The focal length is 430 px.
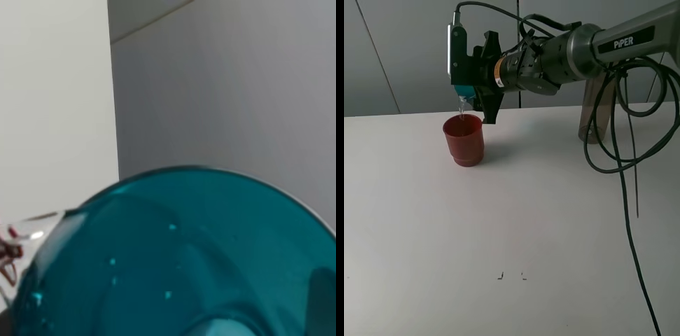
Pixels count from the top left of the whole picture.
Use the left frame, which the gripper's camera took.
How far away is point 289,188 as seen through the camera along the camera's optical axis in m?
0.38

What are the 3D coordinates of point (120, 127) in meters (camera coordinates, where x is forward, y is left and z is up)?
(0.508, 0.056, 0.049)

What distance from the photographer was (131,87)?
1.655ft

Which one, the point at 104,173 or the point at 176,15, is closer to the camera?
the point at 104,173

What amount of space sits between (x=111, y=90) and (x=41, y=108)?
6.7 cm

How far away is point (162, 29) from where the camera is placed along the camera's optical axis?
483 millimetres

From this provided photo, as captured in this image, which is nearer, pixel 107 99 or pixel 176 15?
pixel 107 99

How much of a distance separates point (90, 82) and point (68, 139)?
0.165 feet

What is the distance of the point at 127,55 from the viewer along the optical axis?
20.22 inches

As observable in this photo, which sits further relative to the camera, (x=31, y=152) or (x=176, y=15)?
(x=176, y=15)

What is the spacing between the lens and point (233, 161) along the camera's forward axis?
413 mm

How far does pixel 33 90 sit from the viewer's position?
0.28m

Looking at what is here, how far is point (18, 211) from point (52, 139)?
54 millimetres

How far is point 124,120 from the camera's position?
506mm

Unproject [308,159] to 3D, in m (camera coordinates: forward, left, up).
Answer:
(0.368, -0.123, 0.007)

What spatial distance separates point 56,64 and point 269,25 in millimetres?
214

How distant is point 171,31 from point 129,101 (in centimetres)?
9.2

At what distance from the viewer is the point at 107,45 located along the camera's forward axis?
0.34 meters

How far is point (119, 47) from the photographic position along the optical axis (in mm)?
522

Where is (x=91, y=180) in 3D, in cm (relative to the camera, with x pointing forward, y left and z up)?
(29.7, 5.3, -0.9)

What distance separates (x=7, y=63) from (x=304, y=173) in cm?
25.0
